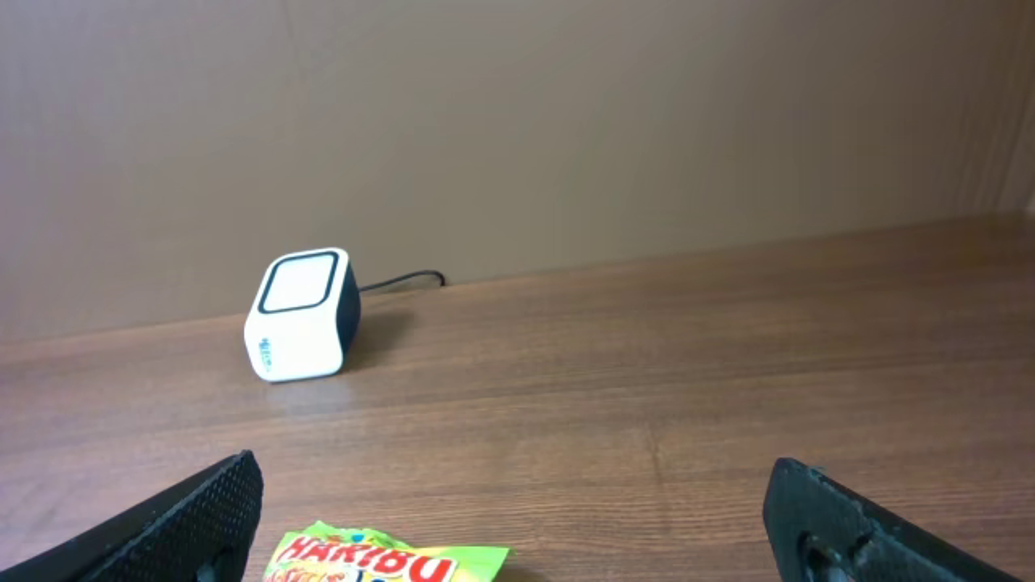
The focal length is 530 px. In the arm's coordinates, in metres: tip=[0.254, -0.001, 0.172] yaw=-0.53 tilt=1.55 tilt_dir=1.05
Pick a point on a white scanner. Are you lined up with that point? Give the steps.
White scanner: at (303, 316)
Going straight down, the gripper lands: below the image
Error right in the image: about -0.218 m
Error up in the image: about 0.353 m
Image right, in the arm's axes = (cos(yaw), sin(yaw)) = (cos(-0.53), sin(-0.53)) = (0.863, -0.506)
Image up, in the arm's axes = (-sin(yaw), cos(yaw)) = (0.506, 0.863)
Move = error right * image right + error up * image up = -0.218 * (0.863, -0.506) + 0.353 * (0.506, 0.863) = (-0.010, 0.415) m
Target = tip + move = (0.254, -0.001) + (-0.010, 0.415) = (0.244, 0.414) m
Length of the move = sqrt((-0.010)^2 + 0.415^2) = 0.415 m
Lined up (within 0.02 m)? 0.415 >= 0.02, so no
